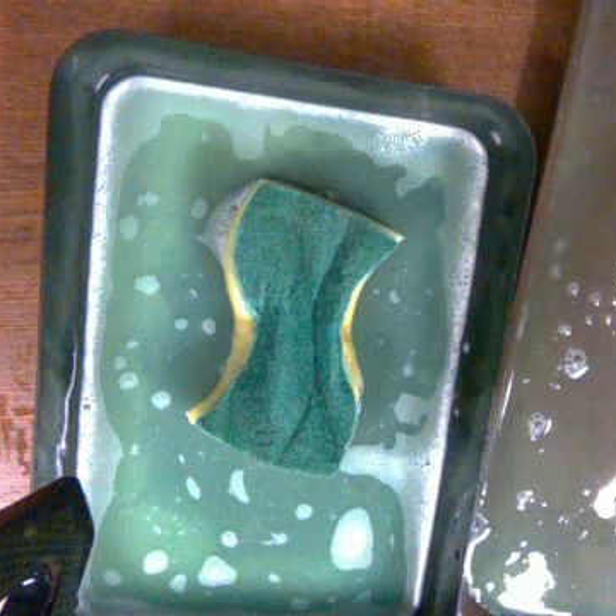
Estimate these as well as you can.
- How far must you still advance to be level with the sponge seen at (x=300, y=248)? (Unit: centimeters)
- 14.9 cm
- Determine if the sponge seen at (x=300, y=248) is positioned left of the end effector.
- yes
